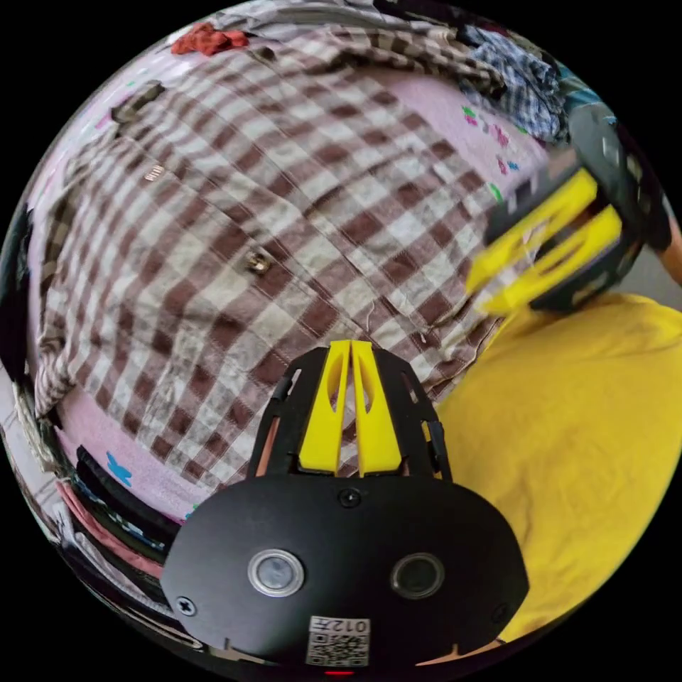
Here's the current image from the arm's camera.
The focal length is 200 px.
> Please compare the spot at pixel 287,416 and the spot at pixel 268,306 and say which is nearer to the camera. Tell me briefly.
The spot at pixel 287,416, it seems.
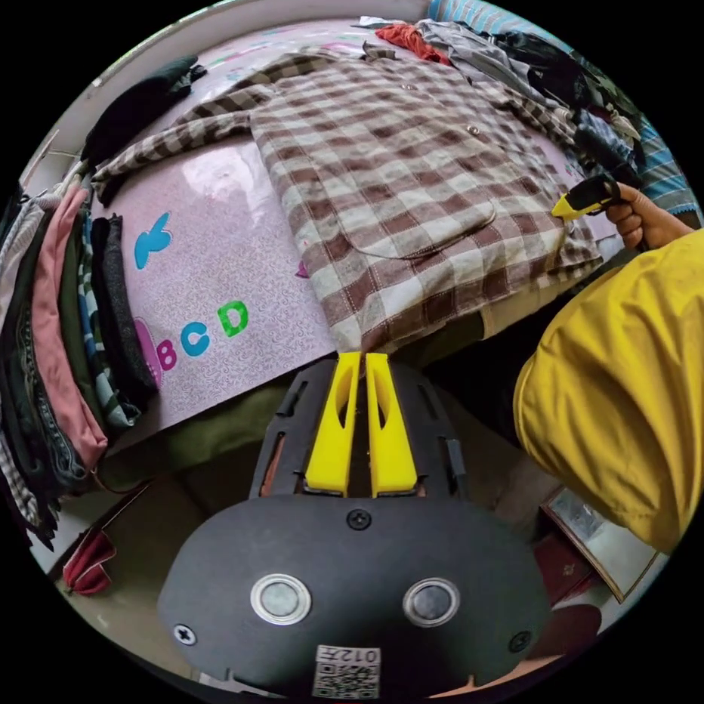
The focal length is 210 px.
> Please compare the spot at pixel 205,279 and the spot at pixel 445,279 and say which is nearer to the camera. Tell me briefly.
The spot at pixel 445,279, it seems.
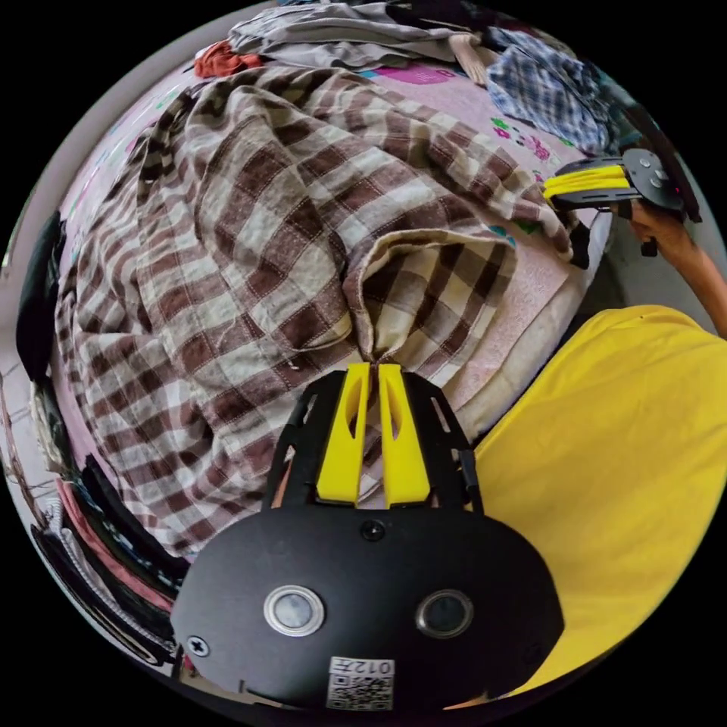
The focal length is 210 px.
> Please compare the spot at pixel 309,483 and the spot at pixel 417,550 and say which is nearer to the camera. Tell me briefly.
The spot at pixel 417,550, it seems.
